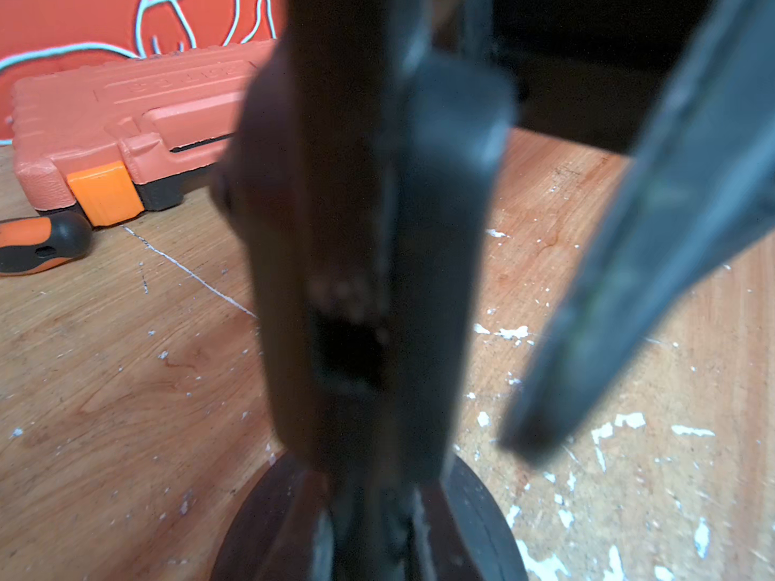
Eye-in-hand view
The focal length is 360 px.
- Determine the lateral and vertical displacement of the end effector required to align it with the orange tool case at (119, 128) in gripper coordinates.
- Move the gripper 18.5 cm left and 4.3 cm up.
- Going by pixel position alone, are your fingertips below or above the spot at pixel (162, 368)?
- The fingertips appear below the spot at pixel (162, 368) in the photo.
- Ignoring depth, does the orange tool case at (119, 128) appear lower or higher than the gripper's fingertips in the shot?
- In the shot, the orange tool case at (119, 128) appears higher than the gripper's fingertips.
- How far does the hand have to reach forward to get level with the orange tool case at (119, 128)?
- Estimated 21.3 cm.
